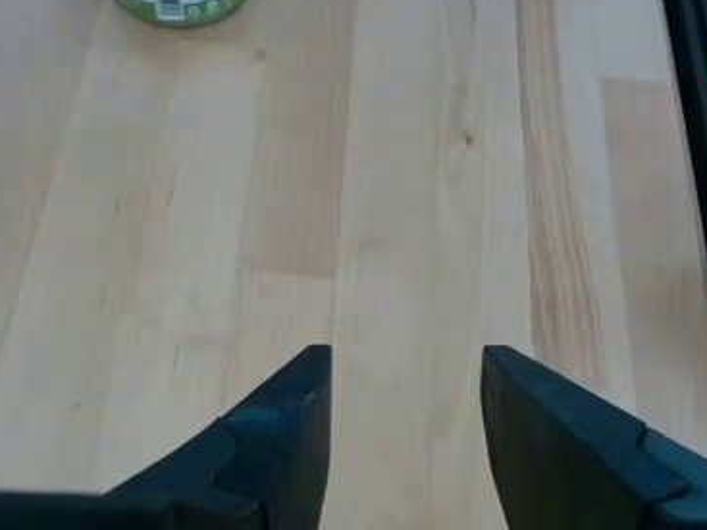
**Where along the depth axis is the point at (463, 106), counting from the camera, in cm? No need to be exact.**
~34 cm.

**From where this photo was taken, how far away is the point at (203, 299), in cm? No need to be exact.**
~28 cm.

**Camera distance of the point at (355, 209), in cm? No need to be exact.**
~31 cm.

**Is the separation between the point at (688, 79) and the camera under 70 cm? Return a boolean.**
True

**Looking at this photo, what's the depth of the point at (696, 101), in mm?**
~356 mm.

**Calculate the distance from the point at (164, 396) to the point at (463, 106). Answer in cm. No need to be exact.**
~21 cm.

